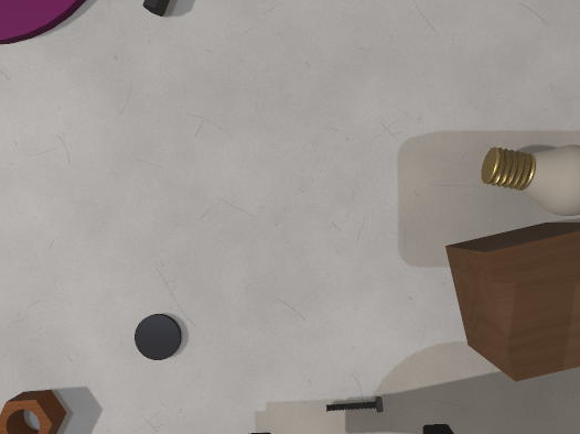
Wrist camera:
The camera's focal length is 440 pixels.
Prompt: What is the depth value of the nut located at (18, 425), in centimeters? Answer in JSON.
Response: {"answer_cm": 17.4}

Prompt: How far are the cube located at (546, 297) and the bolt located at (358, 405) from each other, in centimeters? Answer in JSON.
Response: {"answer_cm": 8.1}

Prompt: depth of the bolt located at (358, 405)
Measure in centimeters. Answer in JSON.
Response: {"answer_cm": 16.8}

Prompt: I'm trying to tell which is farther from the camera, the coin located at (158, 336) or the bulb located at (552, 176). Answer in JSON.
Response: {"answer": "coin"}

